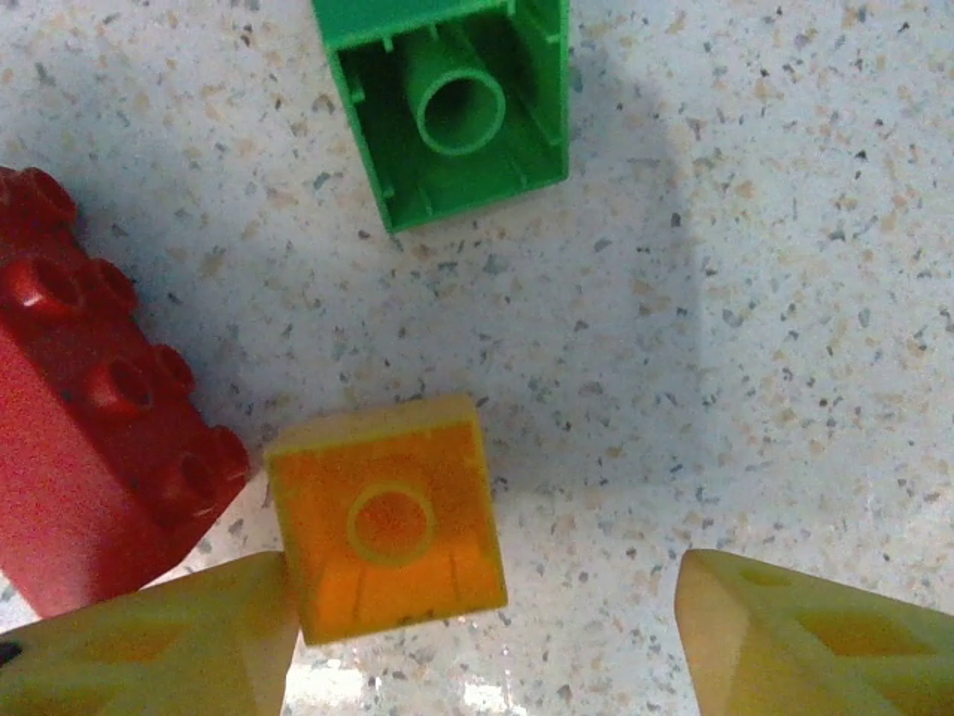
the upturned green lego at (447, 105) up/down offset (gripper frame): up by 3 inches
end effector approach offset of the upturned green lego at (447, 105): 1 inch
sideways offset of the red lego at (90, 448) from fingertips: left by 2 inches
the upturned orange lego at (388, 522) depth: 3 inches
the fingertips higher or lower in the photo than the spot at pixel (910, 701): higher
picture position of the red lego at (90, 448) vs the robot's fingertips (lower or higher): higher
